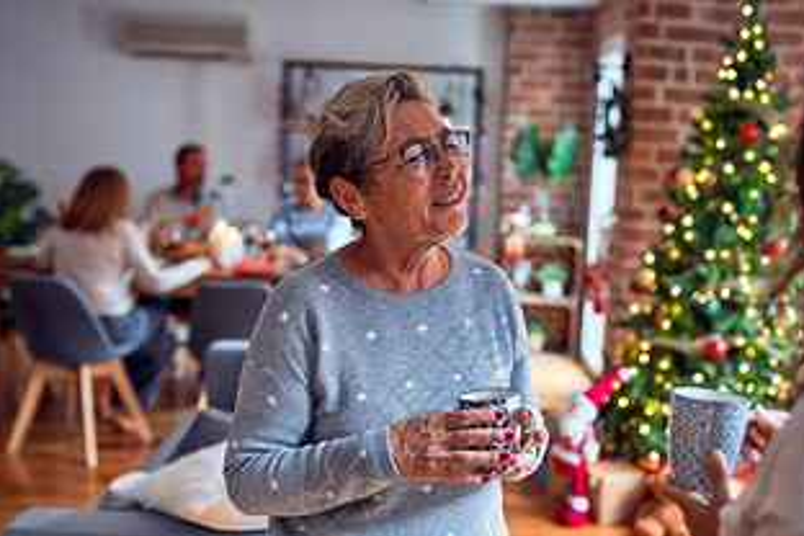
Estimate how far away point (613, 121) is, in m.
4.922
